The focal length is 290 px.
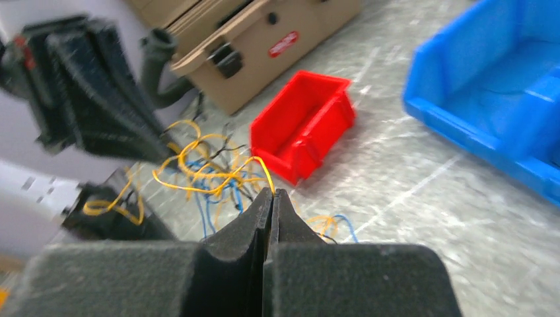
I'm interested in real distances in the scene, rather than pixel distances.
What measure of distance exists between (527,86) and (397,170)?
207mm

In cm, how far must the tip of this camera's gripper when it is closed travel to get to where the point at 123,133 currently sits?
15.7

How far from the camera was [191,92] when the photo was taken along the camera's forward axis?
831mm

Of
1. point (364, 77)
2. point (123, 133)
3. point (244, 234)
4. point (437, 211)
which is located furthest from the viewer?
point (364, 77)

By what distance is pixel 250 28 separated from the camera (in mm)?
567

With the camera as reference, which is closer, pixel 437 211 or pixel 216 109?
pixel 437 211

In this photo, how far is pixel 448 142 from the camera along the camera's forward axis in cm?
39.4

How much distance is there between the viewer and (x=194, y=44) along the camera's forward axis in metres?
0.73

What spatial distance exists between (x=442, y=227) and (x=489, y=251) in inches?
1.97

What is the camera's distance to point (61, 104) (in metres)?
0.21

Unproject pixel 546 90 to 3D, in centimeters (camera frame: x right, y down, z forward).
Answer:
(23.9, -6.1, 25.9)

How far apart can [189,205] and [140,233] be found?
0.10 m

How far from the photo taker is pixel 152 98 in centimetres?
68.1

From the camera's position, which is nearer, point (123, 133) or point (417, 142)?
point (123, 133)

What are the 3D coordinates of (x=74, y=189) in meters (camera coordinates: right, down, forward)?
(-0.353, 0.054, 0.477)

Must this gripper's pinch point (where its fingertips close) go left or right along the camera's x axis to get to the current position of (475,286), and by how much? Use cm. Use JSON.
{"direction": "right", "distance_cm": 20.2}

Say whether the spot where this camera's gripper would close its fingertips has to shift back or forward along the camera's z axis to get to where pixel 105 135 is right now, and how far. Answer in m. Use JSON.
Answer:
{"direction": "forward", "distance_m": 0.084}

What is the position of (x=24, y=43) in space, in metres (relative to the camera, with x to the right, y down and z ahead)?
(-0.165, -0.072, 0.179)

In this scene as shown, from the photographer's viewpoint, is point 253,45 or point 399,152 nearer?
point 399,152

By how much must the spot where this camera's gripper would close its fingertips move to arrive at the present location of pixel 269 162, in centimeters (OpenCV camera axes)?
(-2.1, -1.0, 33.2)

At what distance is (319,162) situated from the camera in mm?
463

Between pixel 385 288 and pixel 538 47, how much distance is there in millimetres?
551

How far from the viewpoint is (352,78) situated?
1.851 ft

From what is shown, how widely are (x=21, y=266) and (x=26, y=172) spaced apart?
421 millimetres

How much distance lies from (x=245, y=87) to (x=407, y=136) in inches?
14.61

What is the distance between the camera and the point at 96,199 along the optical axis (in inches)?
19.31

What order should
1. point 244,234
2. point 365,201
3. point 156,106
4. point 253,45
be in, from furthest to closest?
point 156,106 → point 253,45 → point 365,201 → point 244,234
